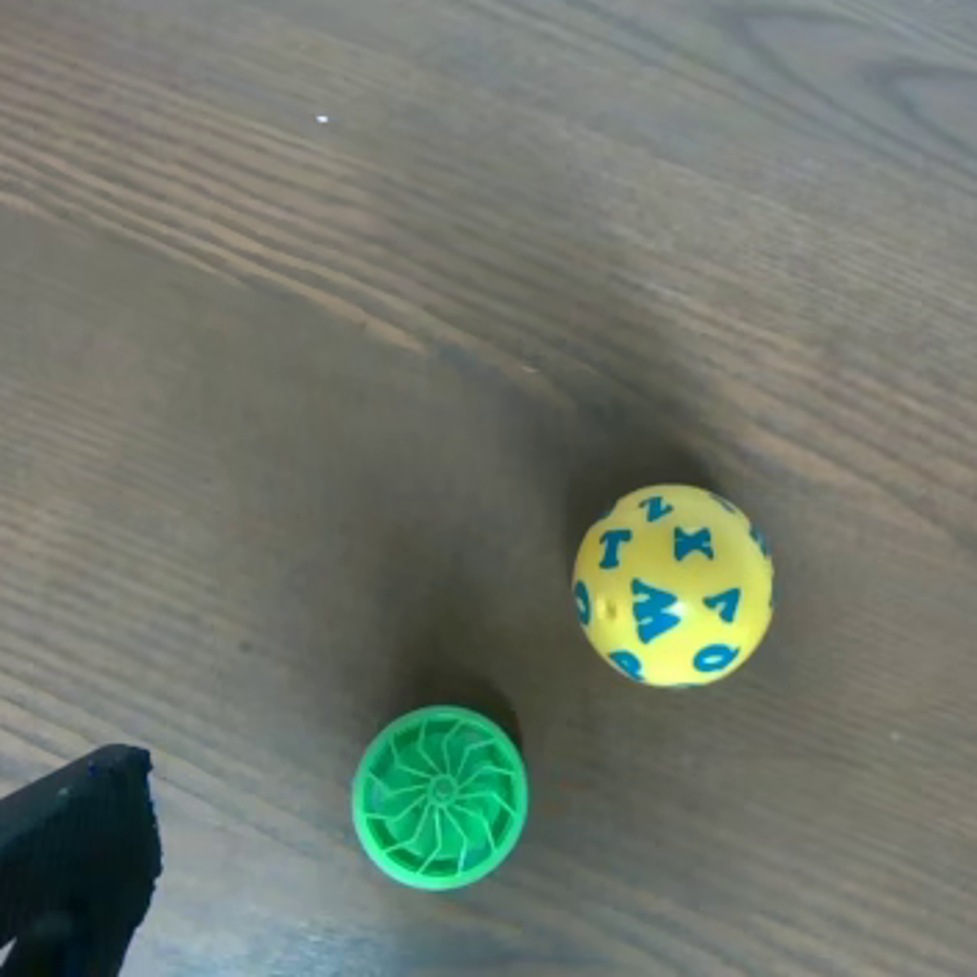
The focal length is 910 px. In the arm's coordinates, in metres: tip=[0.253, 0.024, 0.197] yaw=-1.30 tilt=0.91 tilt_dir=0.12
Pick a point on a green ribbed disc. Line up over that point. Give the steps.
Green ribbed disc: pixel (439, 795)
Where the gripper would land: (450, 863)
Offset right in the image ~ -0.004 m
Offset up in the image ~ 0.018 m
Image right, in the arm's axes = (cos(yaw), sin(yaw)) = (cos(-1.30), sin(-1.30)) = (0.267, -0.964)
Image up, in the arm's axes = (-sin(yaw), cos(yaw)) = (0.964, 0.267)
Move = offset right * image right + offset up * image up = -0.004 * (0.267, -0.964) + 0.018 * (0.964, 0.267) = (0.016, 0.009) m
Goal = tip + move = (0.253, 0.024) + (0.016, 0.009) = (0.269, 0.033) m
Length of the move = sqrt(0.016**2 + 0.009**2) = 0.018 m
Lined up before moving (within 0.02 m)? 0.018 < 0.02, so yes
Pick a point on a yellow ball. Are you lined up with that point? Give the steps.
Yellow ball: pixel (673, 573)
Where the gripper would land: (450, 863)
Offset right in the image ~ 0.058 m
Offset up in the image ~ 0.077 m
Image right, in the arm's axes = (cos(yaw), sin(yaw)) = (cos(-1.30), sin(-1.30)) = (0.267, -0.964)
Image up, in the arm's axes = (-sin(yaw), cos(yaw)) = (0.964, 0.267)
Move = offset right * image right + offset up * image up = 0.058 * (0.267, -0.964) + 0.077 * (0.964, 0.267) = (0.090, -0.035) m
Goal = tip + move = (0.253, 0.024) + (0.090, -0.035) = (0.343, -0.011) m
Length of the move = sqrt(0.090**2 + (-0.035)**2) = 0.097 m
Lined up (within 0.02 m)? 0.097 >= 0.02, so no
